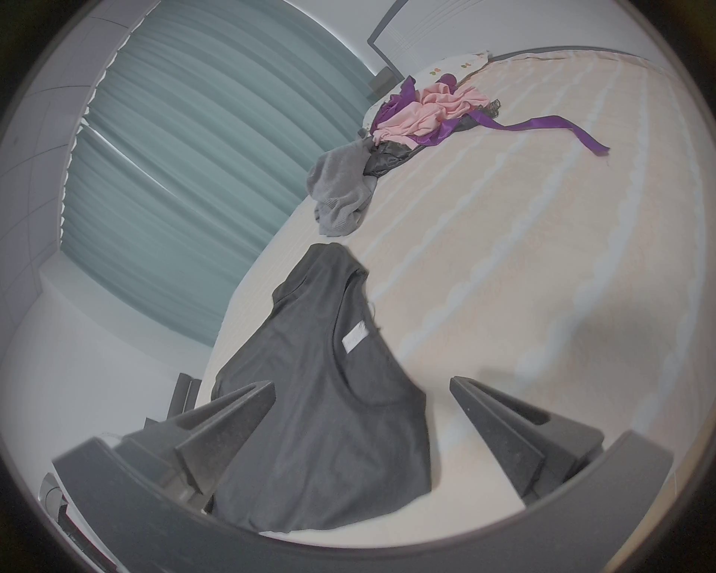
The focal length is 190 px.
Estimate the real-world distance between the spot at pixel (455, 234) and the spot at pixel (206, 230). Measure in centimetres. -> 187.1 centimetres
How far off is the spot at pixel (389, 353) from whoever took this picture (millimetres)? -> 166 millimetres
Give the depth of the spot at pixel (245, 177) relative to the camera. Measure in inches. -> 48.2 inches
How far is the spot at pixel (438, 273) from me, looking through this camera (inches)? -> 6.8 inches
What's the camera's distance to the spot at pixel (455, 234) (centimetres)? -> 17.8 centimetres
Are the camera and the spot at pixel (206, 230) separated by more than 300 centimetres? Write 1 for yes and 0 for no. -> 0
